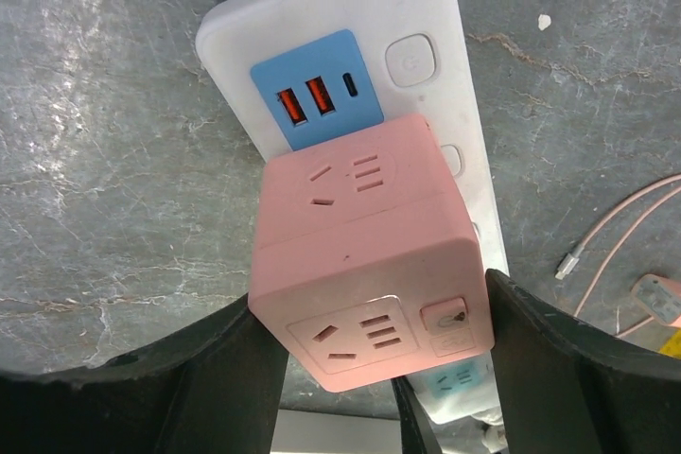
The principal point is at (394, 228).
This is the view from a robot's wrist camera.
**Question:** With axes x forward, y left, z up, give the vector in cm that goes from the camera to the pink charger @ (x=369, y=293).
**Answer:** (10.5, 0.6, -1.7)

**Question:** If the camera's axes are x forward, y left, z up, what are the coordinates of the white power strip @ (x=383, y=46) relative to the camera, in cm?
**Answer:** (13.3, 0.4, 5.9)

